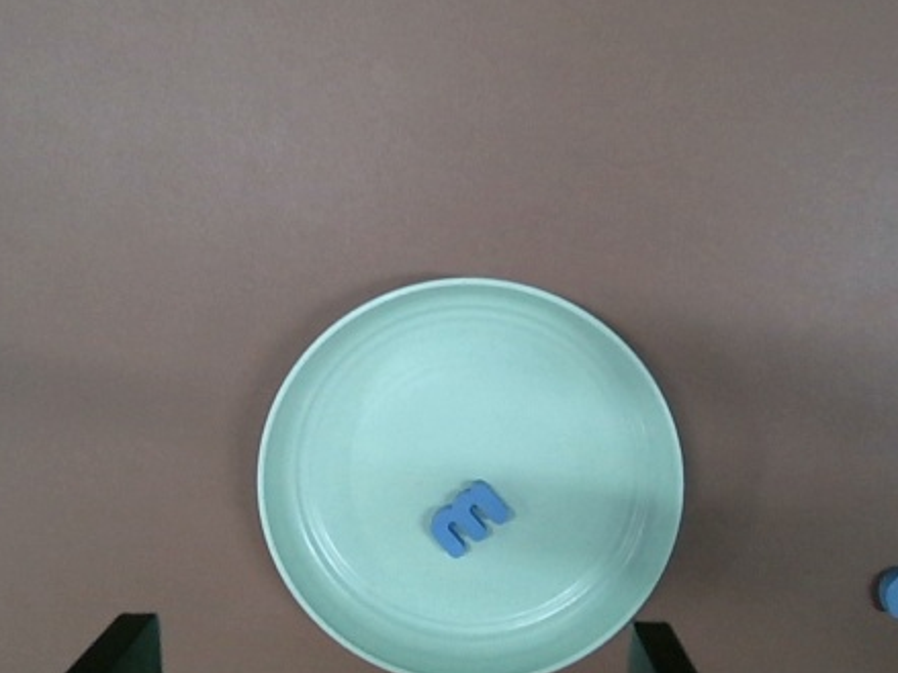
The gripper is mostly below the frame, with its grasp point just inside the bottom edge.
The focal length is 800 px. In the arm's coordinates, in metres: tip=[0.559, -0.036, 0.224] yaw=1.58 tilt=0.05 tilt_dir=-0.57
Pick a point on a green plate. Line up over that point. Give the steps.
Green plate: pixel (451, 383)
Going straight down, the gripper lands at: (438, 427)
Error right in the picture ≈ 0.007 m
Error up in the picture ≈ 0.022 m
Picture right, in the arm's axes = (cos(yaw), sin(yaw)) = (cos(1.58), sin(1.58)) = (-0.009, 1.000)
Picture up, in the arm's axes = (-sin(yaw), cos(yaw)) = (-1.000, -0.009)
Move = error right × picture right + error up × picture up = 0.007 × (-0.009, 1.000) + 0.022 × (-1.000, -0.009) = (-0.022, 0.007) m
Goal = tip + move = (0.559, -0.036) + (-0.022, 0.007) = (0.537, -0.029) m
Distance to move = √((-0.022)² + 0.007²) = 0.023 m
Lined up before the move (within 0.02 m)? 0.023 ≥ 0.02, so no
